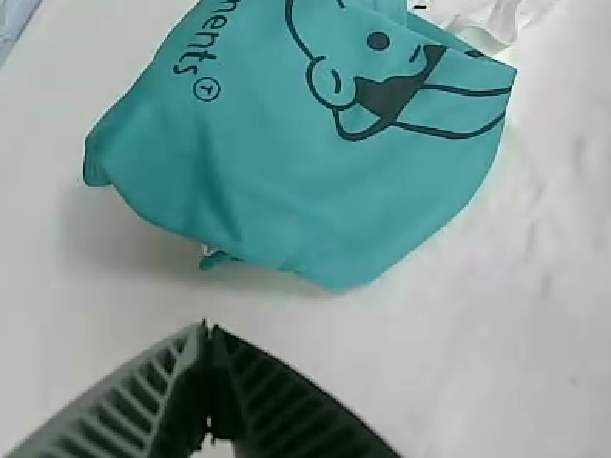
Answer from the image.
**Question:** From the camera's viewpoint, is the spot at pixel (111, 272) closer in than the teal shirt @ (295, 139)? True or false?
**Answer:** false

**Question:** distance camera the spot at pixel (230, 306)
**Answer:** approx. 33.5 cm

**Question:** Taking 71 cm as the threshold, is the spot at pixel (355, 145) beyond it from the camera? True or false?
**Answer:** false

